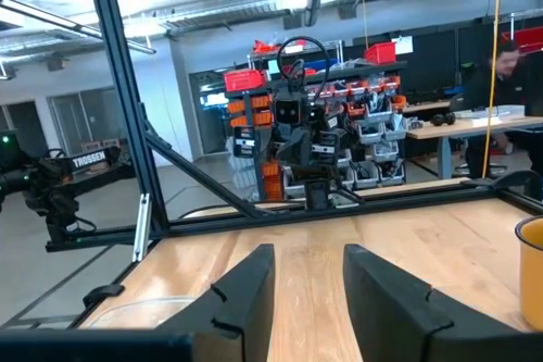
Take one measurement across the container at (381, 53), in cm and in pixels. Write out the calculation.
True size: about 20.7 cm
Edges: (365, 53), (395, 53)
Size in pixels = 395 - 365 = 30 px
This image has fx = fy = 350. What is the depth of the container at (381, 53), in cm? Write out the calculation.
Depth = focal length * true size / size in pixels = 350 * 20.7 / 30 = 241.5 cm
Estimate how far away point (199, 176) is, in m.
0.781
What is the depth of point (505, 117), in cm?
235.8
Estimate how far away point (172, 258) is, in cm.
66.1
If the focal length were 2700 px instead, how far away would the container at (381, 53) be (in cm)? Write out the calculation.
Depth = focal length * true size / size in pixels = 2700 * 20.7 / 30 = 1863.0 cm
